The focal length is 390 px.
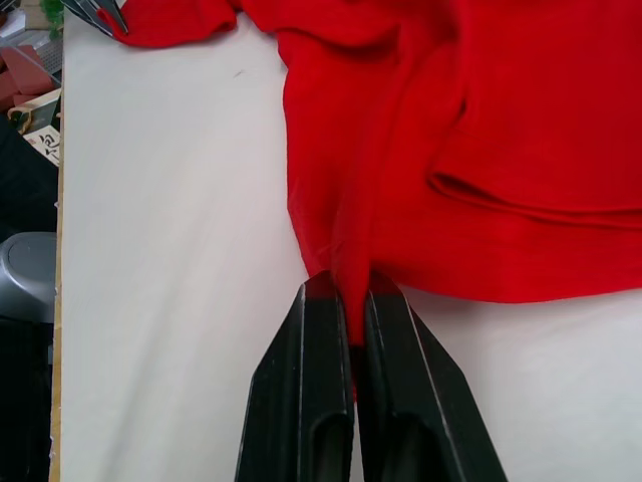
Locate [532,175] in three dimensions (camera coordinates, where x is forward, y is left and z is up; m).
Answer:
(0.126, -0.068, 0.020)

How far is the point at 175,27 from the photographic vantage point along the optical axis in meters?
0.265

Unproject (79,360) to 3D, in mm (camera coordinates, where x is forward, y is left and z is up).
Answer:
(163, 101, -51)

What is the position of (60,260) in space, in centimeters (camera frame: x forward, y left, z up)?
(19.8, 13.3, -1.1)

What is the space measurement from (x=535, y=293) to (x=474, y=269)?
0.054 feet

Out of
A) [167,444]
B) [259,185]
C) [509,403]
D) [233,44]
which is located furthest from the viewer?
[233,44]

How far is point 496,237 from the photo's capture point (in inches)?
4.52

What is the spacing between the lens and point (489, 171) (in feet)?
0.421

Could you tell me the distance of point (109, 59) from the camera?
0.296m

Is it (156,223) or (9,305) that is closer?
(156,223)

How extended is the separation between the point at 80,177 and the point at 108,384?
13.6cm

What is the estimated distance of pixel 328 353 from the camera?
0.062 m

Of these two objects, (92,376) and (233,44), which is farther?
(233,44)

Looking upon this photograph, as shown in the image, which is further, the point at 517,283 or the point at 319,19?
the point at 319,19

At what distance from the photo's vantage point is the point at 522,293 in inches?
4.14

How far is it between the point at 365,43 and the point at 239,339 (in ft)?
0.495

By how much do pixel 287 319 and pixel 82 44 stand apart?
36.1cm

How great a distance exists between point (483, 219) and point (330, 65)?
0.118 m

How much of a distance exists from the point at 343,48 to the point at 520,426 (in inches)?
7.07

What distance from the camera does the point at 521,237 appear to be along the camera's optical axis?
0.114 meters

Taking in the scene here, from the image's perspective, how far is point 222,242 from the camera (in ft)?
0.548

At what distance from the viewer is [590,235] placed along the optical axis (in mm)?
112

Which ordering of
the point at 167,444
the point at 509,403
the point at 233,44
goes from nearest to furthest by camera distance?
the point at 509,403 → the point at 167,444 → the point at 233,44
